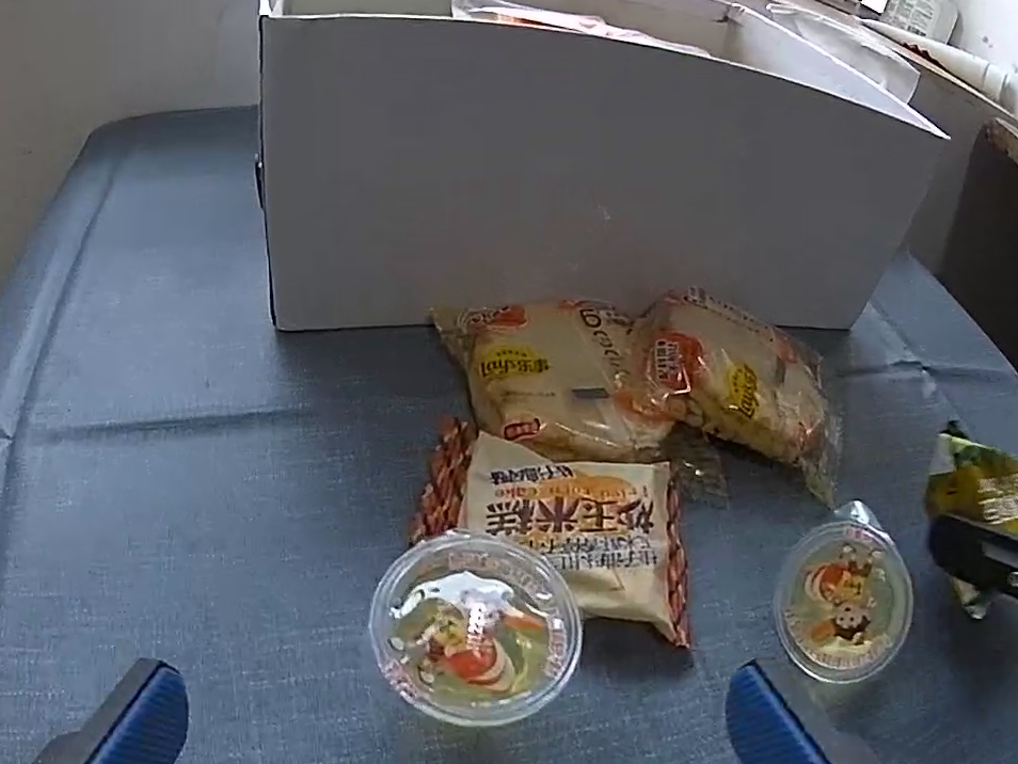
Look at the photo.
Operator: Is the width of the small jelly cup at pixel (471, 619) too great for fingers that open to 2.9 in?
Robot: nope
Operator: which way does the white box at pixel (434, 156) move in the image to get to the small jelly cup, up or down?
Robot: down
